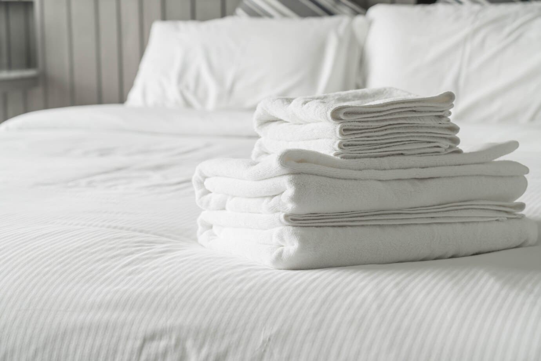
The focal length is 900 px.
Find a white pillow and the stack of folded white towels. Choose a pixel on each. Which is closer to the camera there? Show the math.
White pillow: pixel (246, 60), depth ≈ 235.9 cm
Stack of folded white towels: pixel (361, 185), depth ≈ 118.8 cm
Comparison: 118.8 < 235.9
Answer: stack of folded white towels
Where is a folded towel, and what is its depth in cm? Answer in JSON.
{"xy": [365, 242], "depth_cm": 118.9}
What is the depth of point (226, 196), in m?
1.27
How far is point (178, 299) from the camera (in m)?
1.13
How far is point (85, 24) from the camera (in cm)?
300.1
